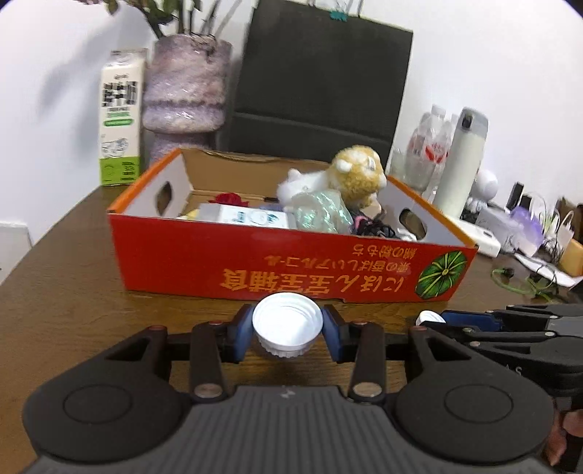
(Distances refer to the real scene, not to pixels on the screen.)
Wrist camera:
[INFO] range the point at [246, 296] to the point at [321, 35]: 37.8 cm
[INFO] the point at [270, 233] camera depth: 18.2 cm
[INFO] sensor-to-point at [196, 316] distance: 19.5 cm
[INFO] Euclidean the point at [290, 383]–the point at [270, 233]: 10.1 cm
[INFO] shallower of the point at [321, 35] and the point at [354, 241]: the point at [354, 241]
